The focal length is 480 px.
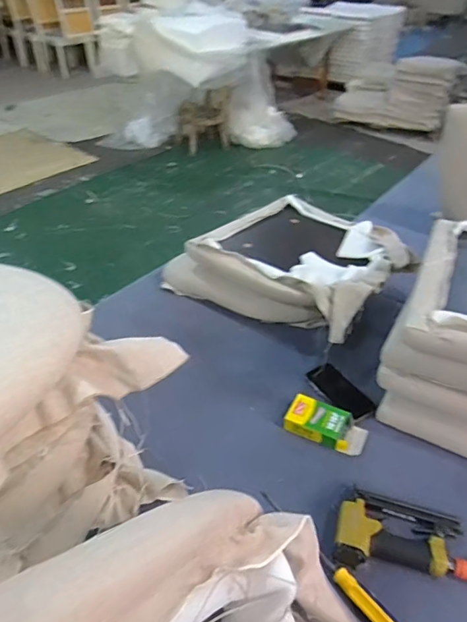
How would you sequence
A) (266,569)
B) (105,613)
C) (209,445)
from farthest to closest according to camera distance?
(209,445)
(266,569)
(105,613)

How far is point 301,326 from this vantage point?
3.978 ft

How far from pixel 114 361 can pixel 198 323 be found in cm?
57.1

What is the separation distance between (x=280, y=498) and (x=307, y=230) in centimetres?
82.2

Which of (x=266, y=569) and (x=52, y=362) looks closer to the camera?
(x=266, y=569)

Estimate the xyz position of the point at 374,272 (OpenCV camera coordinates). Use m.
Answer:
(0.342, -0.093, 1.151)

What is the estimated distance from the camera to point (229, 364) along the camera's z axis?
1.102m

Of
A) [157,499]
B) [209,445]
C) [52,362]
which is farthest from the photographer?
[209,445]

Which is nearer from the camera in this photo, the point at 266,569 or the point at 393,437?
the point at 266,569

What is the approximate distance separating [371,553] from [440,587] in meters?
0.108

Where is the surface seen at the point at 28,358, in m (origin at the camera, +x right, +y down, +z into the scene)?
(-0.242, 0.057, 0.562)

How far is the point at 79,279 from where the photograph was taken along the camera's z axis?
2712 millimetres

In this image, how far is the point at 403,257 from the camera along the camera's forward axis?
1171 mm

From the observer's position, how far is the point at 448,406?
88.9cm

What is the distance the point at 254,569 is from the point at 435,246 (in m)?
0.867

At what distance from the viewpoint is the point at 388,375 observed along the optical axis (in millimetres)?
921

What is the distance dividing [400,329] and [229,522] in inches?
21.15

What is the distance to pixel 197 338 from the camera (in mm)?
1175

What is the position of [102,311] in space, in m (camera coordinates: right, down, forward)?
(-0.336, 0.001, 1.220)

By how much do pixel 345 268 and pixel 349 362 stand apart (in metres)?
0.224

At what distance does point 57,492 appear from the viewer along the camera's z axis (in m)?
0.690

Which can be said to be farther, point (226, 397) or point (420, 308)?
point (226, 397)

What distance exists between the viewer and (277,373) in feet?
3.545
